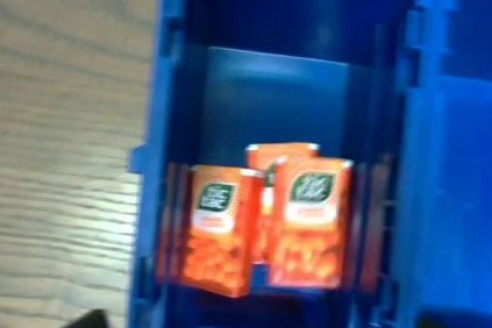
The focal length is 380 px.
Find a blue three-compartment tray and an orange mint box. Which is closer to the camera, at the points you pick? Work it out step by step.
Blue three-compartment tray: pixel (460, 86), depth ≈ 22.1 cm
Orange mint box: pixel (227, 186), depth ≈ 18.1 cm
Comparison: 18.1 < 22.1
Closer: orange mint box
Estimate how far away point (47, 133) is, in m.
0.21
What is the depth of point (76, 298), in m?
0.21
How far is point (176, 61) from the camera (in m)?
0.13
